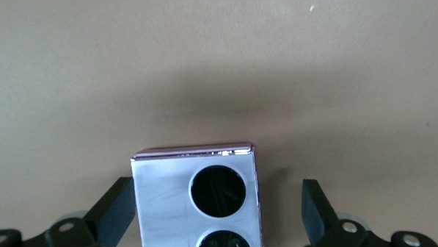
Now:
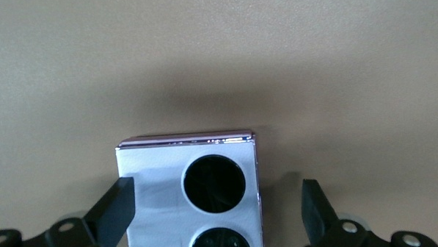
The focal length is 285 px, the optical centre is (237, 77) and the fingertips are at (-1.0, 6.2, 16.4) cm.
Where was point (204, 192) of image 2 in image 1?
[209, 199]
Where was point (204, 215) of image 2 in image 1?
[209, 219]
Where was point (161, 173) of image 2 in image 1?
[170, 181]
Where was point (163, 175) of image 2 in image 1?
[173, 183]
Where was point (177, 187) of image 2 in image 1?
[185, 194]
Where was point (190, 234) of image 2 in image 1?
[197, 237]
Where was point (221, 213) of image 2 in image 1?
[224, 217]
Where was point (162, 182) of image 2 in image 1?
[172, 190]
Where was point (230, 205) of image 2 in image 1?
[232, 210]
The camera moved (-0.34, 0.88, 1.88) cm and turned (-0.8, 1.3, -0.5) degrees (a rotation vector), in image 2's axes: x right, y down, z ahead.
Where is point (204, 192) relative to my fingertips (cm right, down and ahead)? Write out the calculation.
Match in image 1: (209, 199)
Lens distortion: small
Corrected for the turn = (209, 199) rotated by (0.8, -1.3, 0.5) degrees = (202, 194)
Parallax in x = 202 − 204 = -2 px, too small to triangulate
Estimated depth ≈ 14.7 cm
Right of the camera = (x − centre x) × depth ÷ focal length = (204 − 237) × 14.7 ÷ 285 = -1.7 cm
Down from the camera = (y − centre y) × depth ÷ focal length = (192 − 77) × 14.7 ÷ 285 = 5.9 cm
From the fingertips = (right, down, depth) − fingertips = (-1.7, 5.9, 14.7) − (-1.0, 6.2, 16.4) = (-0.7, -0.3, -1.7) cm
Between the fingers? yes
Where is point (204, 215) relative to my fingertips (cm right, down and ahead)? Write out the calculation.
Match in image 1: (209, 219)
Lens distortion: small
Corrected for the turn = (209, 219) rotated by (0.8, -1.3, 0.5) degrees = (201, 214)
Parallax in x = 201 − 204 = -3 px, too small to triangulate
Estimated depth ≈ 14.9 cm
Right of the camera = (x − centre x) × depth ÷ focal length = (204 − 237) × 14.9 ÷ 285 = -1.7 cm
Down from the camera = (y − centre y) × depth ÷ focal length = (215 − 77) × 14.9 ÷ 285 = 7.2 cm
From the fingertips = (right, down, depth) − fingertips = (-1.7, 7.2, 14.9) − (-1.0, 6.2, 16.4) = (-0.7, 1.0, -1.5) cm
Between the fingers? yes
